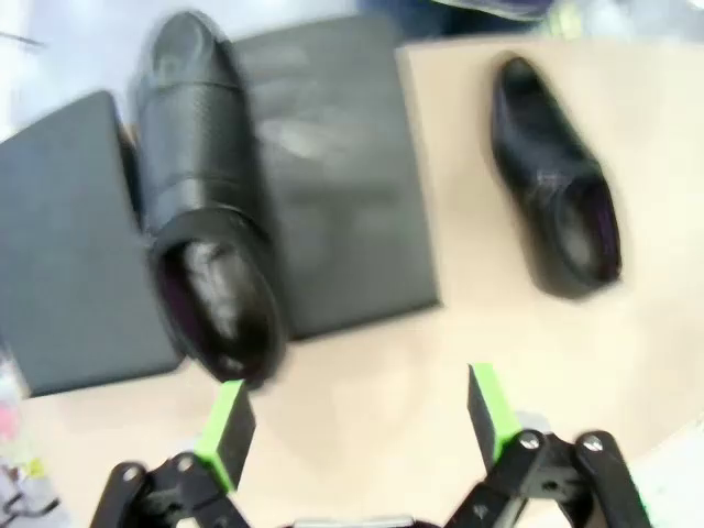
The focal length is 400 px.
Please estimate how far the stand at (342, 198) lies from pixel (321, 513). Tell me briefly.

Just about 33.6 cm.

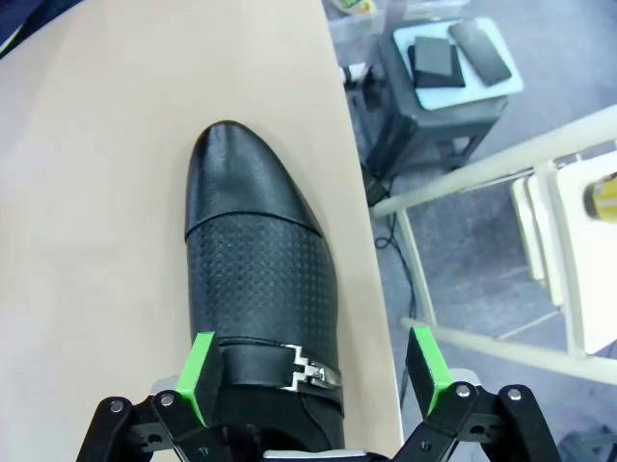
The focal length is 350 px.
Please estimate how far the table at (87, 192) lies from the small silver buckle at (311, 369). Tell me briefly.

Just about 23.5 cm.

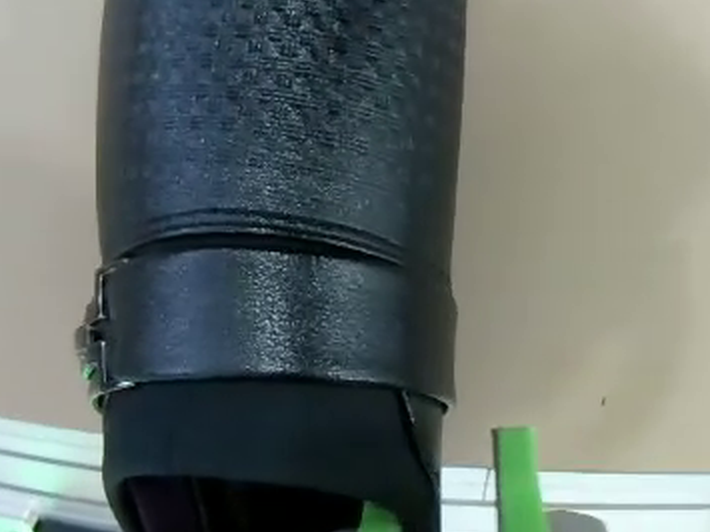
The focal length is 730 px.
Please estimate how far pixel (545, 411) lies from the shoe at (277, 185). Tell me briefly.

Just about 13.9 cm.

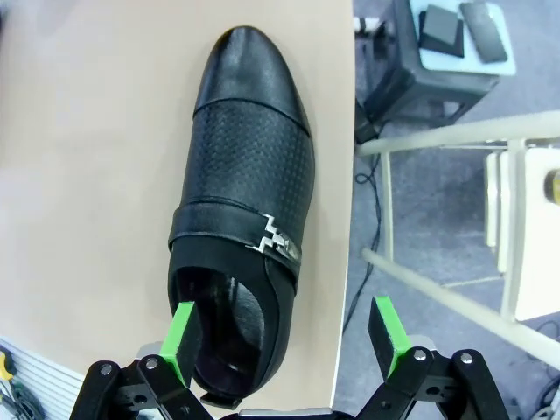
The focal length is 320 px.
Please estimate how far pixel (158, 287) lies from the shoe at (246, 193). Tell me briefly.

Just about 16.2 cm.

